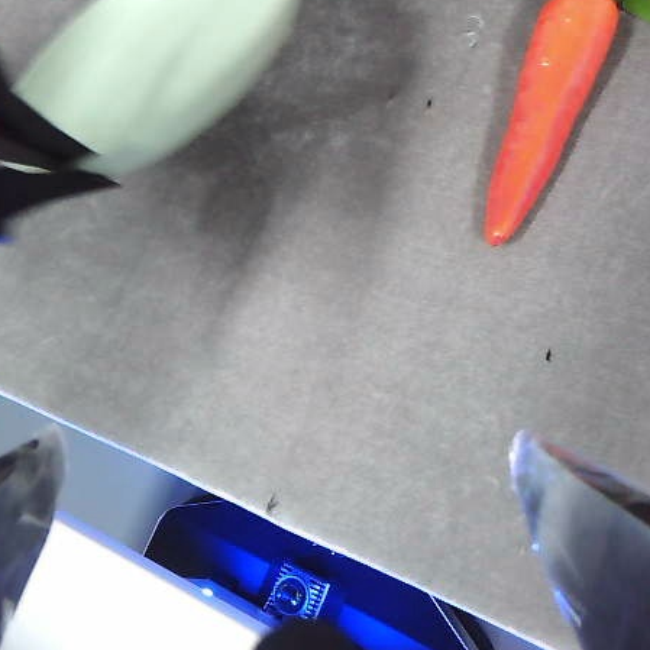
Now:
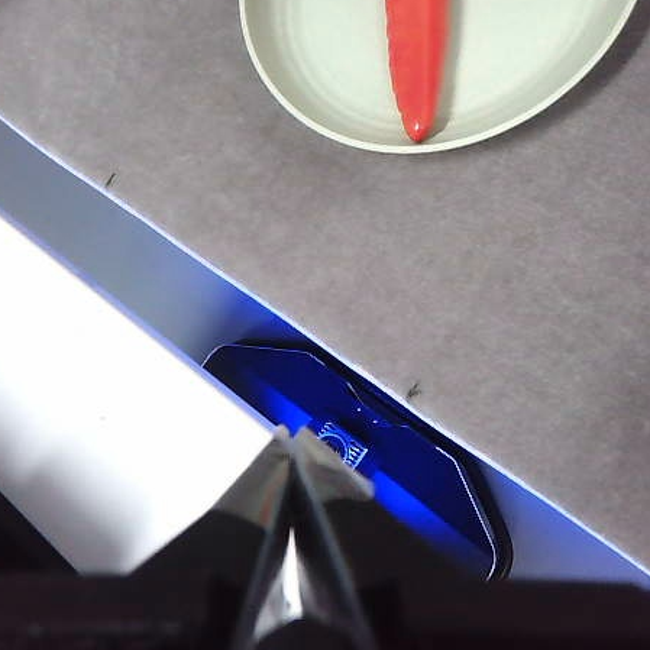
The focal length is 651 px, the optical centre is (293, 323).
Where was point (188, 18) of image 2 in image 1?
[39, 224]
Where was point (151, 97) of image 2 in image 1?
[15, 295]
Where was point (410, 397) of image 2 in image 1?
[270, 509]
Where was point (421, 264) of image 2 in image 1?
[259, 388]
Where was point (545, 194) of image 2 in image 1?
[344, 310]
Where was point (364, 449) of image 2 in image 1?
[325, 585]
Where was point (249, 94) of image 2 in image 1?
[97, 276]
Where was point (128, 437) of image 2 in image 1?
[24, 612]
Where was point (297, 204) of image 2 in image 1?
[148, 359]
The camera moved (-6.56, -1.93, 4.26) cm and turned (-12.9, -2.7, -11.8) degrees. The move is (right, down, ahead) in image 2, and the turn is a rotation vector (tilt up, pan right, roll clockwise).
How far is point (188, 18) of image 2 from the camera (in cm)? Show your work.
Same point in image 1: (39, 224)
Lens distortion: small
Corrected for the turn = (39, 224) rotated by (12.9, 2.7, 11.8) degrees = (99, 19)
Shift in x = 99 - 188 = -89 px
Pixels from centre = 99 - 293 = -194 px
Depth = (focal length * move right - pixels from centre * move ahead) / shift = (651 * (-6.56) - (-194) * 4.26) / (-89) = (-4270.56 - (-826.44)) / (-89) = -3444.12 / (-89) = 38.7 cm
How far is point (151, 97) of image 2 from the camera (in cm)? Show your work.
Same point in image 1: (15, 295)
Lens distortion: small
Corrected for the turn = (15, 295) rotated by (12.9, 2.7, 11.8) degrees = (66, 91)
Shift in x = 66 - 151 = -85 px
Pixels from centre = 66 - 293 = -227 px
Depth = (focal length * move right - pixels from centre * move ahead) / shift = (651 * (-6.56) - (-227) * 4.26) / (-85) = (-4270.56 - (-967.02)) / (-85) = -3303.54 / (-85) = 38.9 cm
